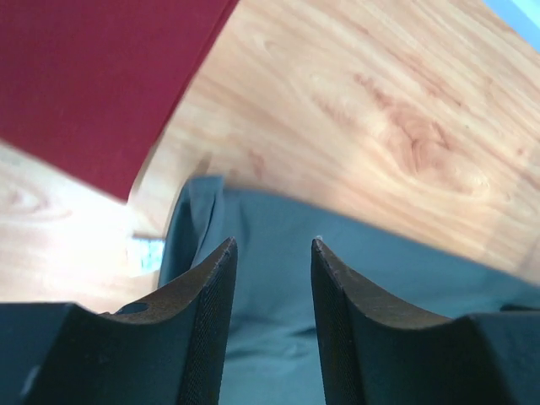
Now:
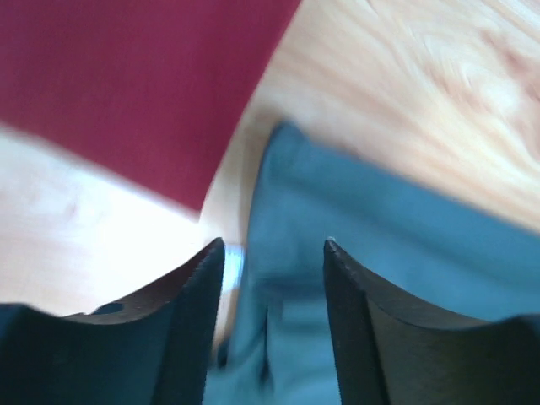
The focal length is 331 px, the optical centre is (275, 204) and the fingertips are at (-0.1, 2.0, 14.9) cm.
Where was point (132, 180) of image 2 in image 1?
[68, 172]
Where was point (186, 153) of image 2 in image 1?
[116, 151]
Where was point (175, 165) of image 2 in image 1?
[107, 161]
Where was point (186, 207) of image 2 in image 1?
[116, 196]
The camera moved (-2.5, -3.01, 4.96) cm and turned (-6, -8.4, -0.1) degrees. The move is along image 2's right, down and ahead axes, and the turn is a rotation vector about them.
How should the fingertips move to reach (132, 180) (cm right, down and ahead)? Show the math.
In image 1: (68, 172)
Lens distortion: small
Corrected for the turn = (68, 172) rotated by (6, 8.4, 0.1) degrees = (128, 140)
Shift in y = 140 − 180 = -40 px
Pixels from centre = 140 − 204 = -64 px
Depth = (focal length × move down − pixels from centre × move ahead) ÷ shift = (331 × (-3.01) − (-64) × 4.96) ÷ (-40) = (-996.31 − (-317.44)) ÷ (-40) = -678.87 ÷ (-40) = 17.0 cm
Right of the camera ≈ -7.5 cm
Down from the camera ≈ -1.3 cm
Offset = (right, down, depth) − fingertips = (-7.5, -1.3, 17.0) − (-0.1, 2.0, 14.9) = (-7.4, -3.3, 2.1) cm
Between the fingers? no
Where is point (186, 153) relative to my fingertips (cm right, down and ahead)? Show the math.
In image 1: (116, 151)
Lens distortion: small
Corrected for the turn = (116, 151) rotated by (6, 8.4, 0.1) degrees = (170, 119)
Shift in y = 119 − 153 = -34 px
Pixels from centre = 119 − 204 = -85 px
Depth = (focal length × move down − pixels from centre × move ahead) ÷ shift = (331 × (-3.01) − (-85) × 4.96) ÷ (-34) = (-996.31 − (-421.6)) ÷ (-34) = -574.71 ÷ (-34) = 16.9 cm
Right of the camera = (x − centre x) × depth ÷ focal length = (186 − 275) × 16.9 ÷ 331 = -4.5 cm
Down from the camera = (y − centre y) × depth ÷ focal length = (153 − 204) × 16.9 ÷ 331 = -2.6 cm
Offset = (right, down, depth) − fingertips = (-4.5, -2.6, 16.9) − (-0.1, 2.0, 14.9) = (-4.4, -4.6, 2.0) cm
Between the fingers? no
